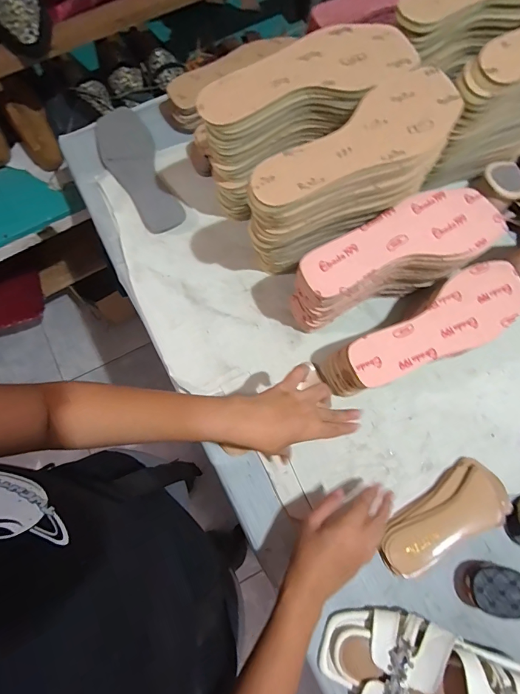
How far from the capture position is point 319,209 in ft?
1.346

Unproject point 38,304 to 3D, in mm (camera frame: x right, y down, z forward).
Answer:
(-640, -122, 1100)

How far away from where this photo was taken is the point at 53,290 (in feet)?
3.847

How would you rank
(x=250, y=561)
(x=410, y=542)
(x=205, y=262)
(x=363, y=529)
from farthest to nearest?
(x=250, y=561) > (x=205, y=262) > (x=410, y=542) > (x=363, y=529)

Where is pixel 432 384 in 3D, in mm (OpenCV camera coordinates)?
(234, 51, 518)

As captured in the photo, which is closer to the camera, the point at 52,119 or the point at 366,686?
the point at 366,686

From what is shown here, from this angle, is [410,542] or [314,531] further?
[410,542]

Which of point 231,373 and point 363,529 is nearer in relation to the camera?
point 363,529

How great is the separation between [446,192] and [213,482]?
3.363 feet

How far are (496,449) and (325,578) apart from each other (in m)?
0.288

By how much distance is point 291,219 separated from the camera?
39.8cm

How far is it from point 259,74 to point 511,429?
525 mm

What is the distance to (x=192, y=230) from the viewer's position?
1.918ft

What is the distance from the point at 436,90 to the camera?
0.390m

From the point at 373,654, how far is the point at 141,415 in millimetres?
358

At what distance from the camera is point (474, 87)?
39.3 centimetres

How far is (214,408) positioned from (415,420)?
0.293m

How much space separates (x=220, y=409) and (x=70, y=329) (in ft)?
3.867

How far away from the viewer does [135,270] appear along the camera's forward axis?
560 mm

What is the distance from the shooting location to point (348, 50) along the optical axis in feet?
1.341

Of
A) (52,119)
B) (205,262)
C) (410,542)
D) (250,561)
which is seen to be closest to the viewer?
(410,542)

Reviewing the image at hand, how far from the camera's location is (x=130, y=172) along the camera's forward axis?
1.966ft

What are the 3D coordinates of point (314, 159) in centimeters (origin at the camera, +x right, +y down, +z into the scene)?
(5.3, -18.0, 36.5)
